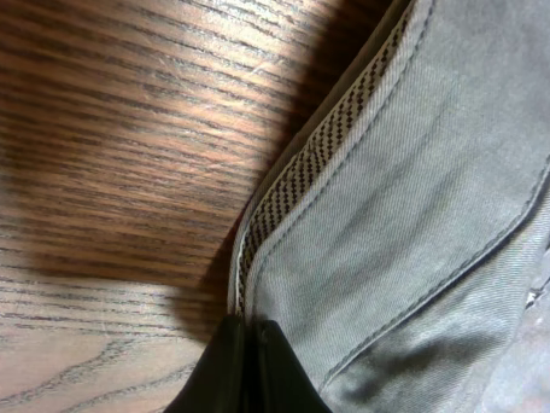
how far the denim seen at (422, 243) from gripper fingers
Estimated at 0.065 meters.
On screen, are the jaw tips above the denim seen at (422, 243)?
No.
